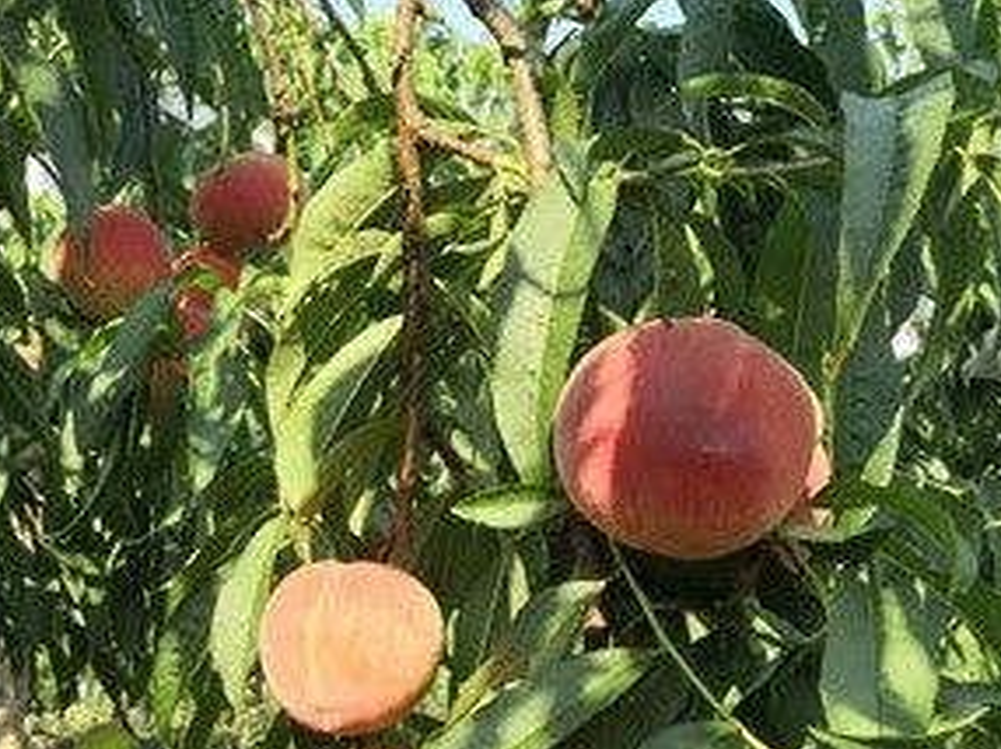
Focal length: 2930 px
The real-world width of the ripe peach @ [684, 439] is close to 7 centimetres.
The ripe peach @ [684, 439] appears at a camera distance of 90 centimetres.
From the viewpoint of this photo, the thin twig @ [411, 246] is 101 centimetres away.
